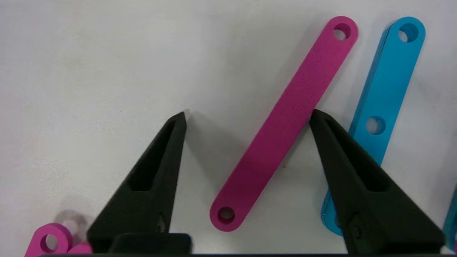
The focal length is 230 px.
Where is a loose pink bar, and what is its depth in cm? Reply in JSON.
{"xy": [284, 123], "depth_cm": 11.8}
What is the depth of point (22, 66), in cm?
13.2
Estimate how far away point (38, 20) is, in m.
0.133
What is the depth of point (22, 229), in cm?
12.9
